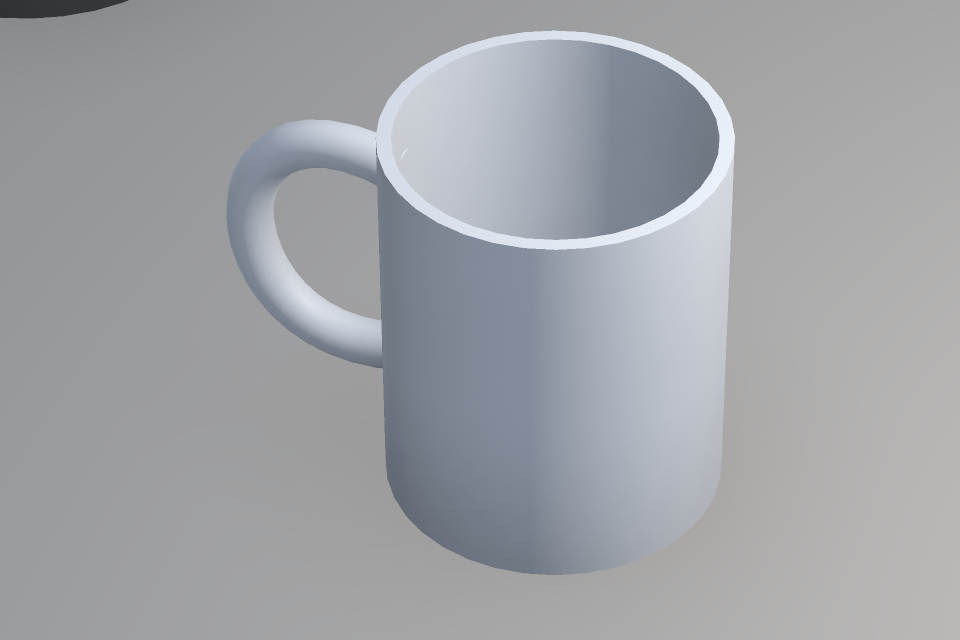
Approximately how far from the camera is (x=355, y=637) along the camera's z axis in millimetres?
815

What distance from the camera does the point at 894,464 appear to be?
0.85 metres

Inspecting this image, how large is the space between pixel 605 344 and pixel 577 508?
0.140 feet

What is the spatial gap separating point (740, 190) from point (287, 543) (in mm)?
153

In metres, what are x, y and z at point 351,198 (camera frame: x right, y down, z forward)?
(-0.029, -0.028, 0.924)

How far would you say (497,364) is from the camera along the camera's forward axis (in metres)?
0.80

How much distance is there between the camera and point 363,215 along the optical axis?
36.19 inches

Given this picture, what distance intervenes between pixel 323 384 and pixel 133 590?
0.07 m

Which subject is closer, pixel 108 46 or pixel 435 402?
pixel 435 402

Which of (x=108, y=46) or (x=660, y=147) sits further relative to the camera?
(x=108, y=46)

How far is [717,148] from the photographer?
0.81m

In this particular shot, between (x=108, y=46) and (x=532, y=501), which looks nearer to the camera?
(x=532, y=501)

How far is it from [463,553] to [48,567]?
0.09 metres

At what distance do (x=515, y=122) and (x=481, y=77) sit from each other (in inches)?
0.60

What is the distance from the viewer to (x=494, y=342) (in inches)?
31.16

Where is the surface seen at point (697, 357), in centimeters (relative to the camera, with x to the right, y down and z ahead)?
(4.3, 0.7, 81.0)

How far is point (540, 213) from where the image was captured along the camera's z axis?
854 mm

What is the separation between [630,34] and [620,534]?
0.605 feet

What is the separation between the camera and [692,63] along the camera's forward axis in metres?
0.96

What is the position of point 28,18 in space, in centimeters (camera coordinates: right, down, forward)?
(-10.9, -7.3, 97.8)

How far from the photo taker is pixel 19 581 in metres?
0.83
